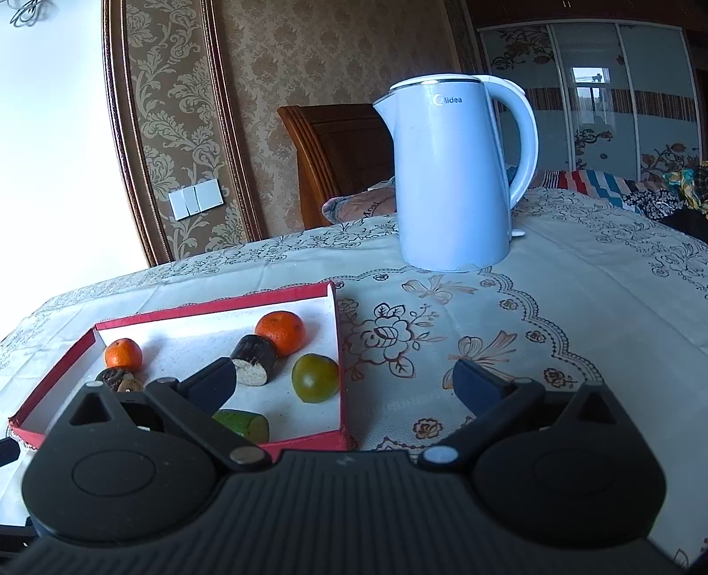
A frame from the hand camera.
### Which is more compact in actual size, the pale blue Midea kettle or the green fruit near x=315, y=374?
the green fruit

### To reach the pale blue Midea kettle, which way would the green fruit near x=315, y=374 need to slide across the image, right or left?
right

### Against the green fruit near x=315, y=374, is the pale blue Midea kettle farther from or nearer to the camera? Reply farther or closer.
farther

### Relative to the photo, should the green fruit near x=315, y=374 be pushed down or up so it arrives at the pale blue Midea kettle?
up

